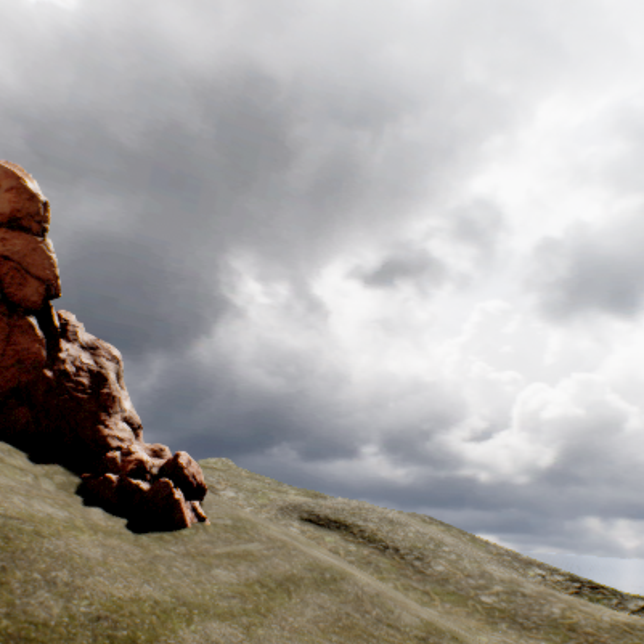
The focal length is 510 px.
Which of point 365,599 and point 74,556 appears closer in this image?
point 74,556

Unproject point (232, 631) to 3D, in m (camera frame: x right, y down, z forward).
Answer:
(-1.57, 5.52, 9.01)

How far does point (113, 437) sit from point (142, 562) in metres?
6.16

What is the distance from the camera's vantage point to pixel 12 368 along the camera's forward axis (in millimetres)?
15165

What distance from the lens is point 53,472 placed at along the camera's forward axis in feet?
45.3

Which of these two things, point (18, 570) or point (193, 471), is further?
point (193, 471)

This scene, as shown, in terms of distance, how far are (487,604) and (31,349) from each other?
24559mm

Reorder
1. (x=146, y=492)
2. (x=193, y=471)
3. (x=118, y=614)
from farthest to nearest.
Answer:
(x=193, y=471) > (x=146, y=492) > (x=118, y=614)

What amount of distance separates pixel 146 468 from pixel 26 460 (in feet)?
10.1

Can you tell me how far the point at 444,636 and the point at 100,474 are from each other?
32.1 ft

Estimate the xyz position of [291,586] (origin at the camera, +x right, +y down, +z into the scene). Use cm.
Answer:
(-67, 610, 1164)

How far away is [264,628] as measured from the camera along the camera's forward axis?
9502 millimetres

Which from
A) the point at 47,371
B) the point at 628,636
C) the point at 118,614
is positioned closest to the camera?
the point at 118,614

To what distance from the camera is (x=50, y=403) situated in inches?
626

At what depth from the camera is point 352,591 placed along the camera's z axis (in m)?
12.2

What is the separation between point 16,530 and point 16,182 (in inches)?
415

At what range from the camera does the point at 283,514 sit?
122 feet

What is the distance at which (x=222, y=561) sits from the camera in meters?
11.8

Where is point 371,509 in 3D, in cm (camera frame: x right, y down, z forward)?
(389, 1449, 3885)

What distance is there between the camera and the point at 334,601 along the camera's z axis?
11.5 metres

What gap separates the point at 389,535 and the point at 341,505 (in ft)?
18.5

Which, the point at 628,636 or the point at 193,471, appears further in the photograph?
the point at 628,636

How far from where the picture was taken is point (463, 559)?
108 ft
